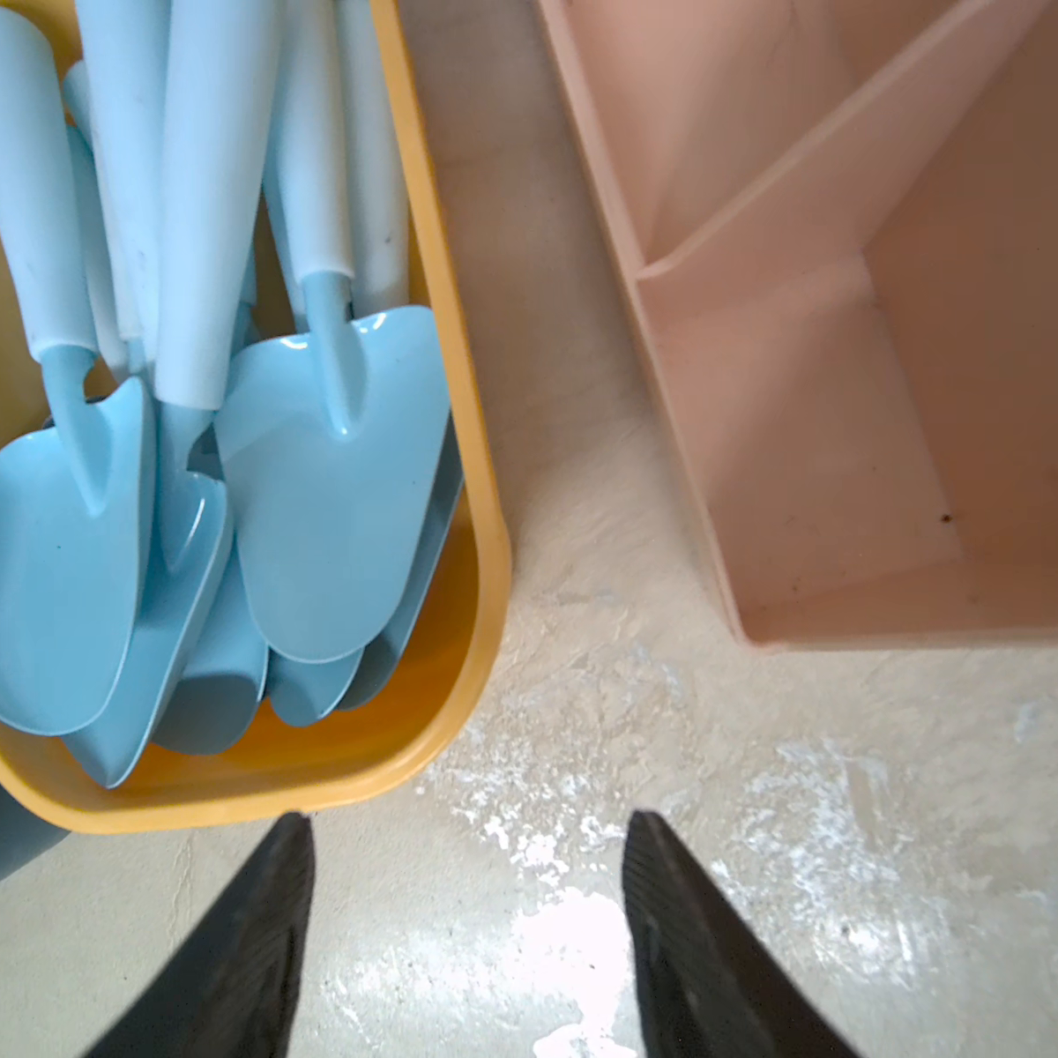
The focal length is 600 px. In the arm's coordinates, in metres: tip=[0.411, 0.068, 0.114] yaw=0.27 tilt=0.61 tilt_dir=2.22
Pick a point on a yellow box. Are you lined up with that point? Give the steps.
Yellow box: pixel (218, 807)
Spot straight below the gripper: (549, 727)
Gap right in the picture ≈ -0.073 m
Gap up in the picture ≈ -0.008 m
Picture right, in the arm's axes = (cos(yaw), sin(yaw)) = (cos(0.27), sin(0.27)) = (0.964, 0.267)
Picture up, in the arm's axes = (-sin(yaw), cos(yaw)) = (-0.267, 0.964)
Move = gap right × picture right + gap up × picture up = -0.073 × (0.964, 0.267) + (-0.008) × (-0.267, 0.964) = (-0.068, -0.027) m
New position = tip + move = (0.411, 0.068) + (-0.068, -0.027) = (0.343, 0.041) m
Distance to move = √((-0.068)² + (-0.027)²) = 0.073 m
Lined up (within 0.02 m)? 0.073 ≥ 0.02, so no
